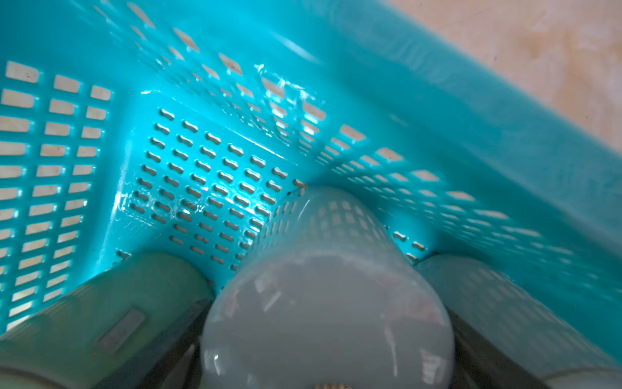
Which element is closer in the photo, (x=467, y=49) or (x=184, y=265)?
(x=467, y=49)

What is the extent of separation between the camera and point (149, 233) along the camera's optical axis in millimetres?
153

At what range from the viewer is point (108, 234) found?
153mm

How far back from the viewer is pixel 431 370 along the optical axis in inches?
2.44

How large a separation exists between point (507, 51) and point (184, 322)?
8.39 inches

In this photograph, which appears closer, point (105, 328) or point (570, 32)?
point (105, 328)

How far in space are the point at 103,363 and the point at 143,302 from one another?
0.030 m

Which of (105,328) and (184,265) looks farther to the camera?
(184,265)

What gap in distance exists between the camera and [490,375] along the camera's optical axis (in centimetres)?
6.0

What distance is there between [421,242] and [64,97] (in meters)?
0.217

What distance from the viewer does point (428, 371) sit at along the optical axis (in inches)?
2.43

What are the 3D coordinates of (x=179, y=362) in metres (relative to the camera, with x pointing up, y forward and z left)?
(-0.054, 0.074, 0.045)

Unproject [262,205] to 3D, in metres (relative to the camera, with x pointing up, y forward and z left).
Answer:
(-0.008, 0.148, 0.034)

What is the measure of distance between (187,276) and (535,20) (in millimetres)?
263

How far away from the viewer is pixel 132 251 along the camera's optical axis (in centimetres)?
15.6

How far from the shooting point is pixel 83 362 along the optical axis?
0.274 ft

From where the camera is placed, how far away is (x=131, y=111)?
135mm

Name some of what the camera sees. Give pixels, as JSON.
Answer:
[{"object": "grey tea canister", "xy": [323, 297]}]
